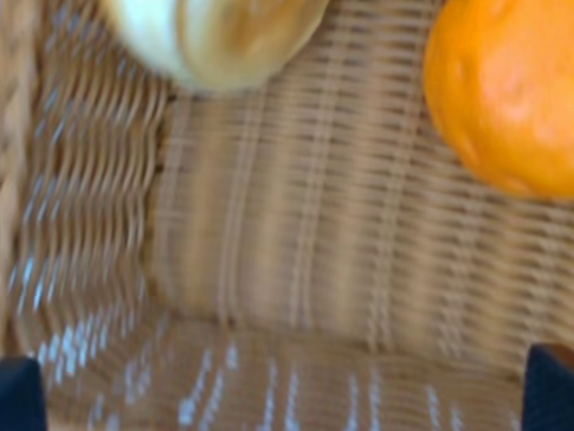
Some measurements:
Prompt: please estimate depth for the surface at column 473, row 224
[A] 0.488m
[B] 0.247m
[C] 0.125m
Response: B

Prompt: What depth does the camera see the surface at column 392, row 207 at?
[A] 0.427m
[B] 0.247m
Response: B

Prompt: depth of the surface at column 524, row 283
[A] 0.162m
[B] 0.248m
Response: B

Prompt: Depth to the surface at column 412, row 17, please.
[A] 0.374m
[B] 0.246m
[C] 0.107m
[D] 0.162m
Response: B

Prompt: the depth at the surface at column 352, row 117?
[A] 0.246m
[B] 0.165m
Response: A

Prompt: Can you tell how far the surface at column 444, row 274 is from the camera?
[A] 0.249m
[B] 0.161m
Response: A

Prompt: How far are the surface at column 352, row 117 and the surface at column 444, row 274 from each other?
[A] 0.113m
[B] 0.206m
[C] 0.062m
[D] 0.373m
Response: C

